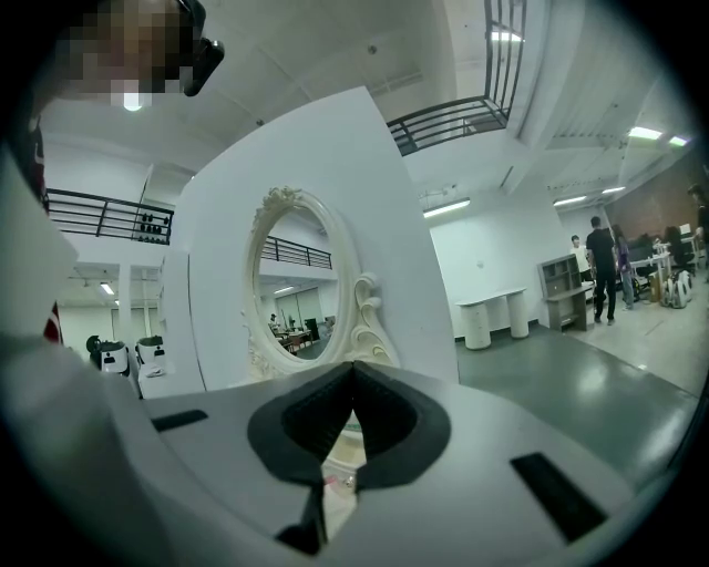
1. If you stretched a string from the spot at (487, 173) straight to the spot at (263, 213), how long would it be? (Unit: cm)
Estimated: 305.6 cm.
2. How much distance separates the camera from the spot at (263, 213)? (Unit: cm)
Depth: 59.2 cm.
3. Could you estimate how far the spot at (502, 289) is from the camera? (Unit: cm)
About 231.9 cm from the camera.
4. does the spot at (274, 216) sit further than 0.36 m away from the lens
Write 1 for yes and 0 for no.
1
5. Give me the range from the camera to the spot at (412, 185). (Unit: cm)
Estimated at 40.9 cm.
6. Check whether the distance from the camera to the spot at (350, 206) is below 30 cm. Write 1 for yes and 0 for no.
0
